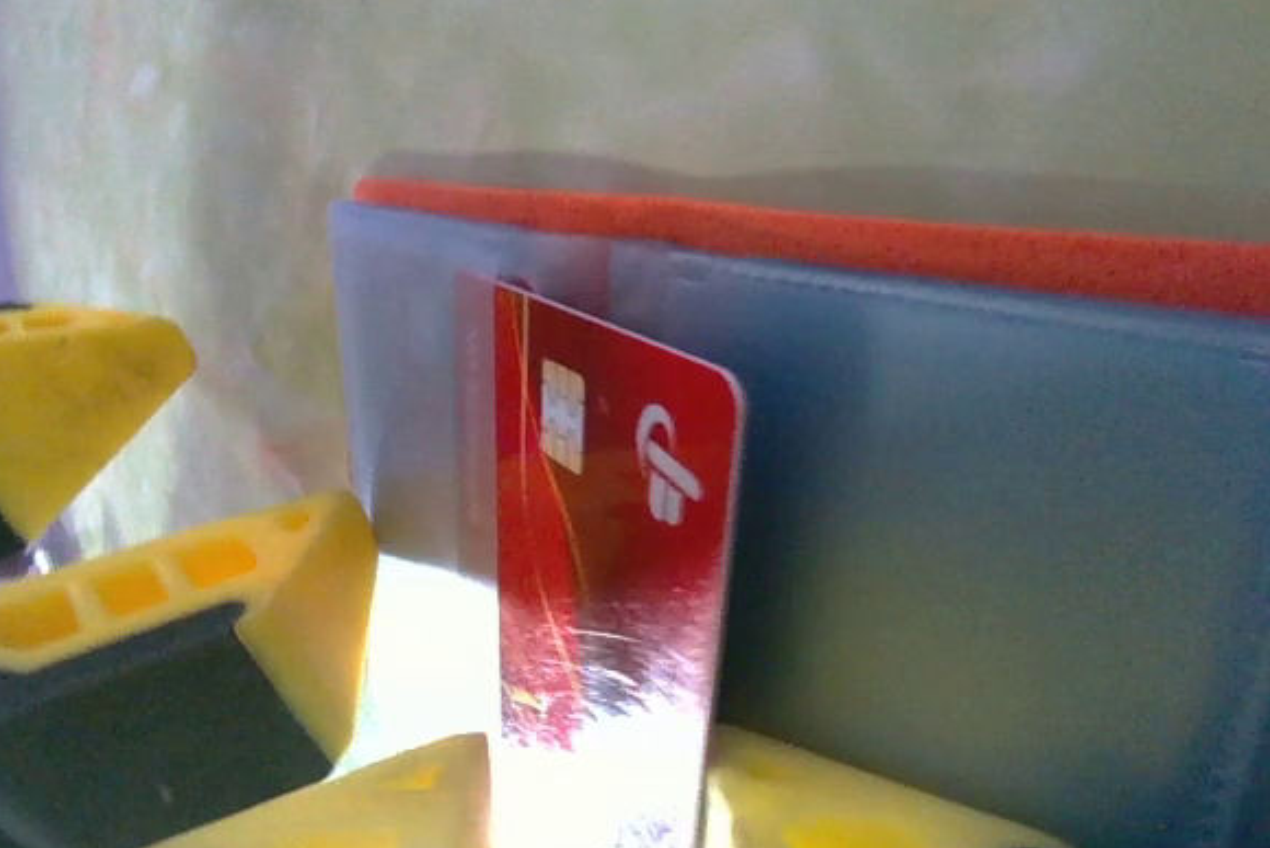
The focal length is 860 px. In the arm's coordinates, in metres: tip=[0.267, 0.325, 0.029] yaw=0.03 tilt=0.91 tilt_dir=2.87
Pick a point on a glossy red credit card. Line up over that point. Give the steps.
Glossy red credit card: pixel (605, 533)
Spot straight below the gripper: (616, 758)
Offset right in the picture ~ 0.000 m
Offset up in the picture ~ 0.026 m
Picture right, in the arm's axes = (cos(yaw), sin(yaw)) = (cos(0.03), sin(0.03)) = (1.000, 0.030)
Picture up, in the arm's axes = (-sin(yaw), cos(yaw)) = (-0.030, 1.000)
Move = offset right * picture right + offset up * picture up = 0.000 * (1.000, 0.030) + 0.026 * (-0.030, 1.000) = (-0.001, 0.026) m
Goal = tip + move = (0.267, 0.325) + (-0.001, 0.026) = (0.266, 0.351) m
Length of the move = sqrt((-0.001)**2 + 0.026**2) = 0.026 m
Lined up to begin with (within 0.02 m)? 0.026 >= 0.02, so no
